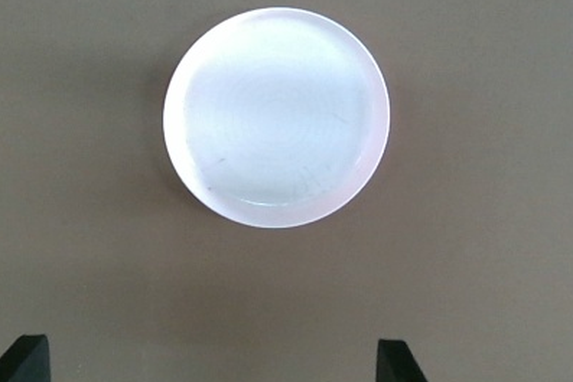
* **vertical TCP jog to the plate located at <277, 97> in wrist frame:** 68 mm up
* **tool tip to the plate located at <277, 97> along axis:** 307 mm
